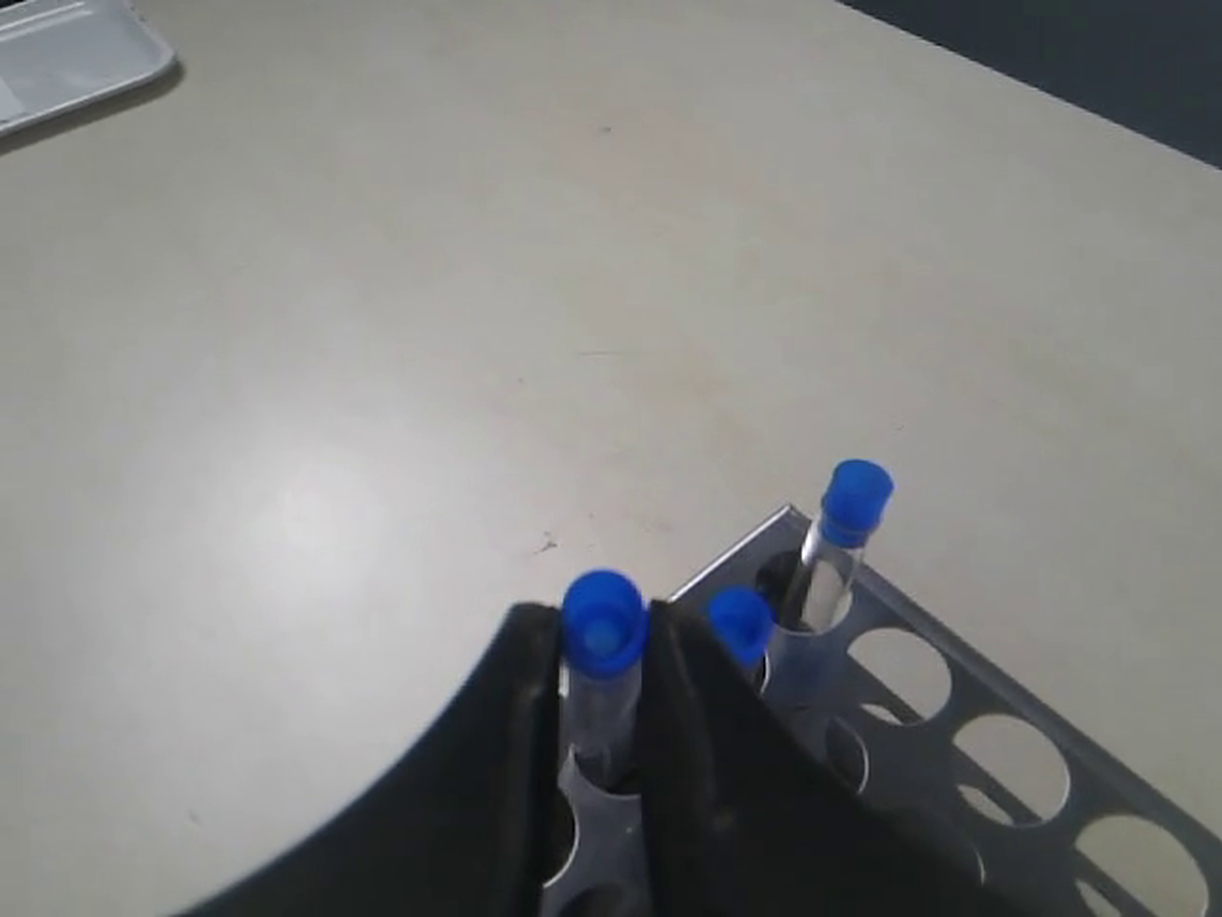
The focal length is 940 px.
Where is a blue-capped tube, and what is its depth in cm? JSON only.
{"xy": [860, 491], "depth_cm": 18.0}
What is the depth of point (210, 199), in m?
0.505
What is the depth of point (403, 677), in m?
0.297
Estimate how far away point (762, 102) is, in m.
0.528
